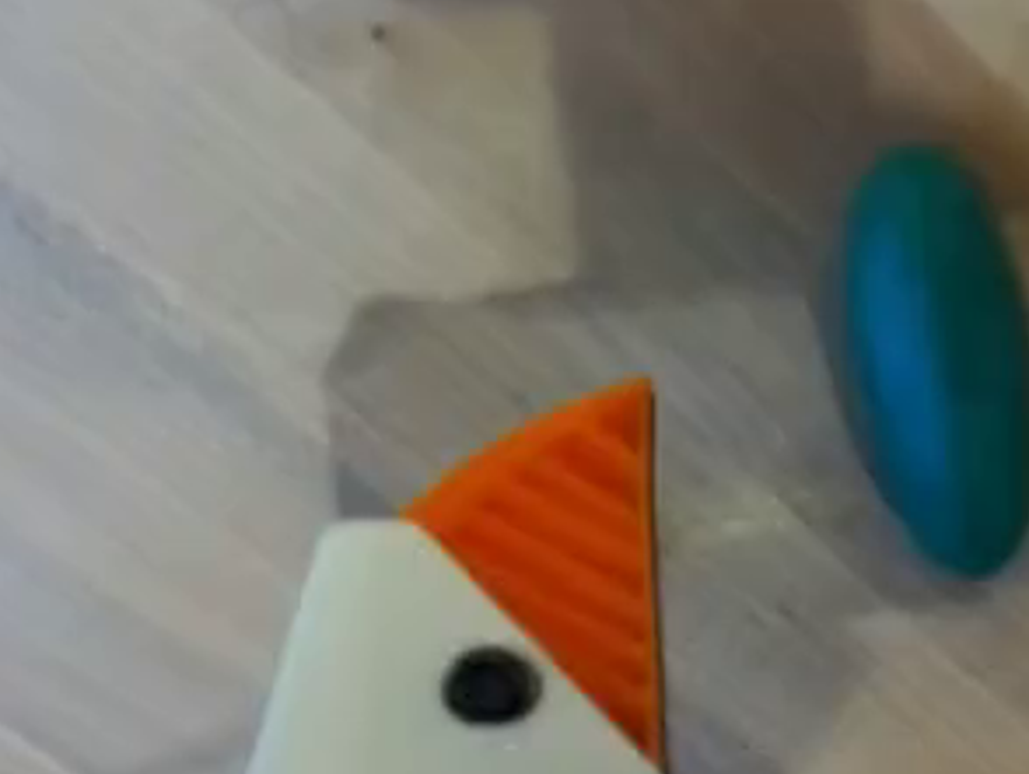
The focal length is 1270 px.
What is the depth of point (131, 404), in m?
0.240
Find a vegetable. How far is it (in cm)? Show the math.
Position in the image: (936, 355)
Edge pixels: (872, 167), (1004, 562)
Apparent size = sqrt((1004 - 872)^2 + (562 - 167)^2) = 416 px
Physical size: about 8.3 cm
Depth = focal length * physical size / apparent size = 1270 * 8.3 / 416 = 25.3 cm
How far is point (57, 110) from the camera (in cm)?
22.4
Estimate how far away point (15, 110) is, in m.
0.223
